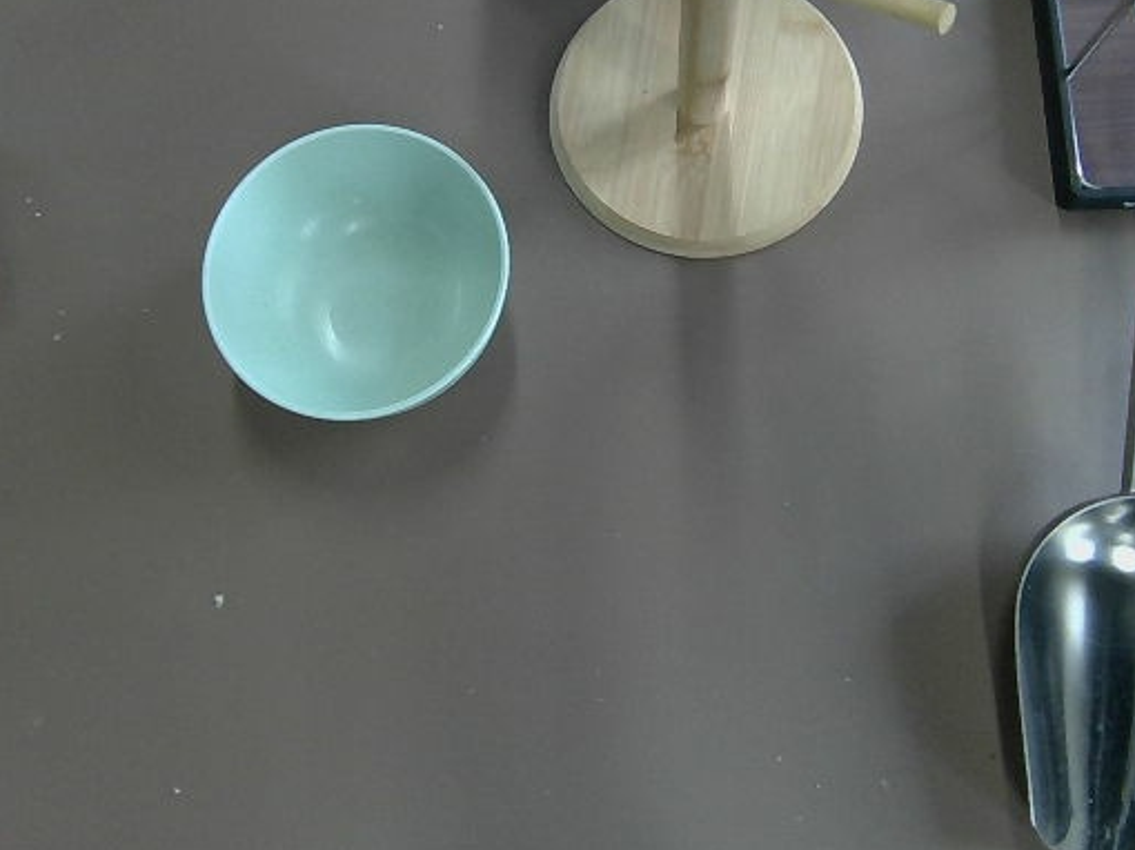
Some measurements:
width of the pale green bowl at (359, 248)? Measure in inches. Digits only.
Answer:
5.3
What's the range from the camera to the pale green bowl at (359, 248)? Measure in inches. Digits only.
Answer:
19.3
